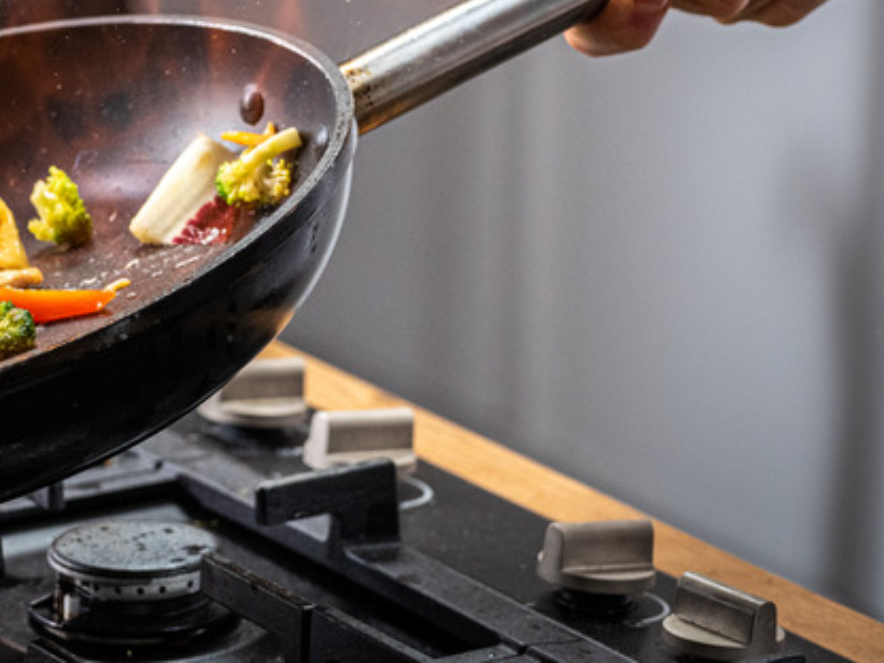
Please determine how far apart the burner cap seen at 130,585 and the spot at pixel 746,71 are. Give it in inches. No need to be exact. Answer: 18in
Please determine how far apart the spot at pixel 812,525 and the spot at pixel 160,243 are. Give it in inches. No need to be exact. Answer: 17in
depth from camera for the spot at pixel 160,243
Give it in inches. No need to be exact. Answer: 37in
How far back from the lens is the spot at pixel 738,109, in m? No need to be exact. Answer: 1.23m
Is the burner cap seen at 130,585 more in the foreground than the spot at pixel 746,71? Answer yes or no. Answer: yes
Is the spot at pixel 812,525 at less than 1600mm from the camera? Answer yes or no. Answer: yes
